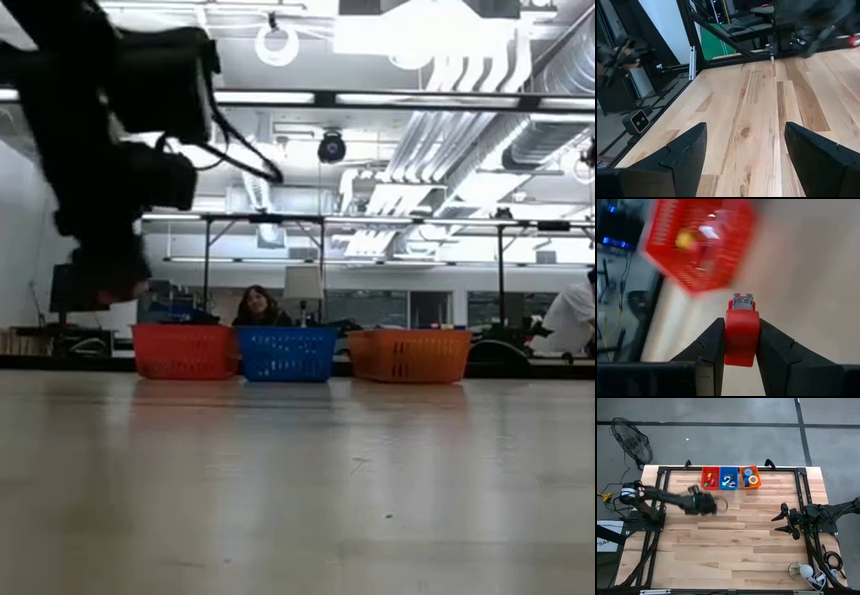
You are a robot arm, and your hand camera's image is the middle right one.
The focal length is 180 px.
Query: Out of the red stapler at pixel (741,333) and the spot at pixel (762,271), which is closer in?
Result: It's the red stapler at pixel (741,333).
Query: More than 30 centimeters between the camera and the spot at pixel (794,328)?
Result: No
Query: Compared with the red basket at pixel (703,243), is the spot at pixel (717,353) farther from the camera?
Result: No
